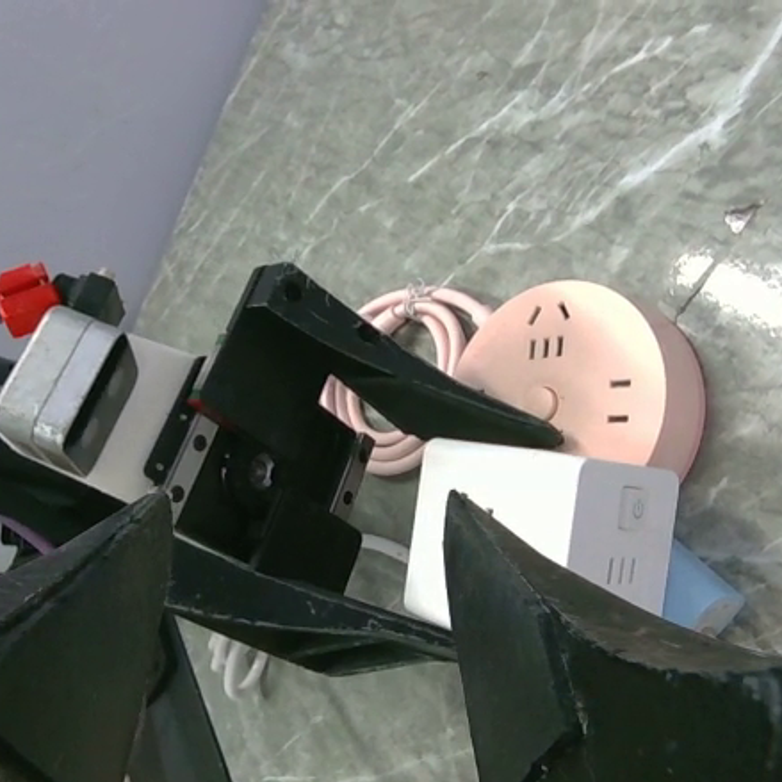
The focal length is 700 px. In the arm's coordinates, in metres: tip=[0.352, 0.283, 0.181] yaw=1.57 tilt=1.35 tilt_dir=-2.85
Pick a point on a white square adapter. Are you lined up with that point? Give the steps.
White square adapter: pixel (597, 517)
Going straight down, the gripper lands at: (690, 570)
Error right in the picture ≈ 0.010 m, after correcting for the viewing angle (in raw pixels, the point is left of the landing spot)
Error up in the picture ≈ 0.008 m
Picture right, in the arm's axes = (cos(yaw), sin(yaw)) = (cos(1.57), sin(1.57)) = (0.001, 1.000)
Picture up, in the arm's axes = (-sin(yaw), cos(yaw)) = (-1.000, 0.001)
Move = error right · picture right + error up · picture up = 0.010 · (0.001, 1.000) + 0.008 · (-1.000, 0.001) = (-0.008, 0.010) m
New position = tip + move = (0.352, 0.283) + (-0.008, 0.010) = (0.344, 0.293) m
Distance to move = √((-0.008)² + 0.010²) = 0.013 m
Lined up (within 0.02 m)? 0.013 < 0.02, so yes
